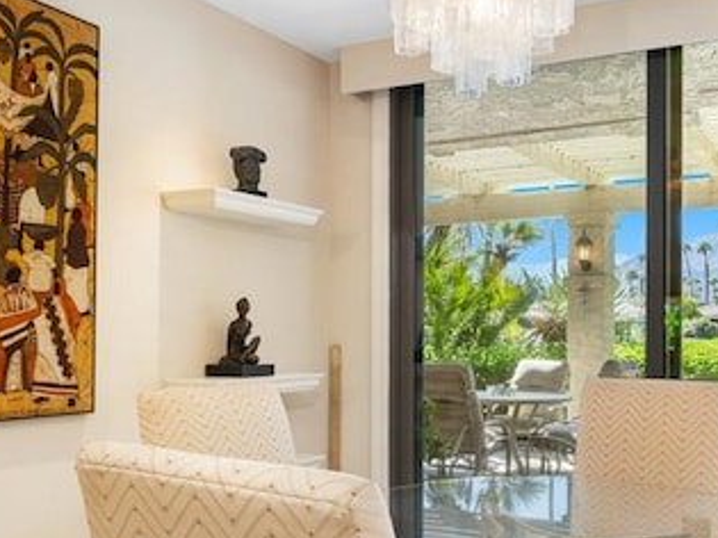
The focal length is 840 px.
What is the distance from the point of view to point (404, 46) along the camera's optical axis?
7.23ft

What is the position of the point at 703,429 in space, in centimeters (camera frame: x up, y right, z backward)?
(-52, 111, -254)

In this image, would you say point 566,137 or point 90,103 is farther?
point 566,137

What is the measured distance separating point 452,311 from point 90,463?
273 cm

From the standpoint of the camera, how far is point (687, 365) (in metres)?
3.12

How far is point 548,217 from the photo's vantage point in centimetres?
352

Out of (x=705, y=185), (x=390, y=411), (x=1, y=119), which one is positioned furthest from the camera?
(x=390, y=411)

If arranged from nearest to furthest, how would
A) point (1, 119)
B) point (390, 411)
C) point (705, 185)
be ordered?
point (1, 119) → point (705, 185) → point (390, 411)

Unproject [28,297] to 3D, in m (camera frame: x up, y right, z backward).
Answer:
(-0.09, -0.97, -2.66)

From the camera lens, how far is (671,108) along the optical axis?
3204 mm

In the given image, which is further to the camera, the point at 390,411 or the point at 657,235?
the point at 390,411

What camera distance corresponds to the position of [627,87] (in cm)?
334

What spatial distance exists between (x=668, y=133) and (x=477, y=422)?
58.4 inches

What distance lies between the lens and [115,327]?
2.97 meters

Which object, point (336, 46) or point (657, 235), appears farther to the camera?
point (336, 46)

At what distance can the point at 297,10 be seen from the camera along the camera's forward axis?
343 centimetres

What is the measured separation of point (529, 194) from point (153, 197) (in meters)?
1.54

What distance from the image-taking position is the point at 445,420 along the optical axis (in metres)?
3.73

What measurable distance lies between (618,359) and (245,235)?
1.61 m

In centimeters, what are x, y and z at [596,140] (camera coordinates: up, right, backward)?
(54, 99, -342)

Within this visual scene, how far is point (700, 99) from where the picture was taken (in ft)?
10.4

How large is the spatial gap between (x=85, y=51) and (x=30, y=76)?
23 centimetres

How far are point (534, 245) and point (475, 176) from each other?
1.44 feet
